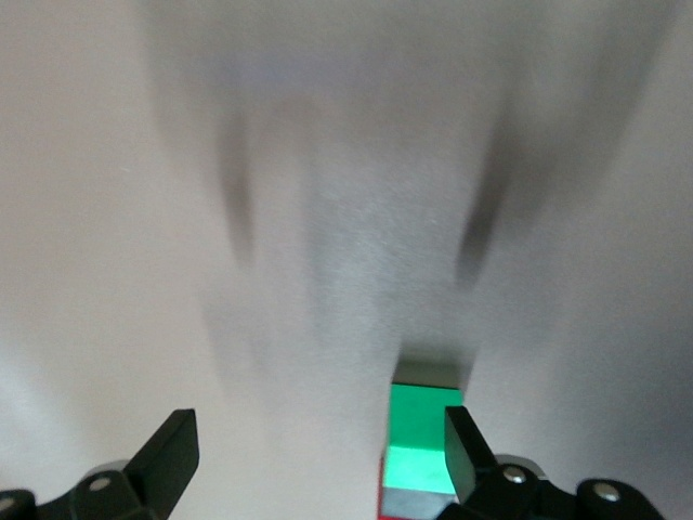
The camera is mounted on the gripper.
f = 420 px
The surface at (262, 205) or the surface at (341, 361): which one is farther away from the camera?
the surface at (341, 361)
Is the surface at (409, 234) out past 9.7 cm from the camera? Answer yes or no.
yes
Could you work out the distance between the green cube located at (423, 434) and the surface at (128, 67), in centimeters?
18.3 cm
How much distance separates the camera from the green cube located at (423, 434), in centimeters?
18.6 cm
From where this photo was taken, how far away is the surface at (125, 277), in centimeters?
18.8 cm
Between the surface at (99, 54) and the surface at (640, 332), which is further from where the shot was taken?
the surface at (640, 332)
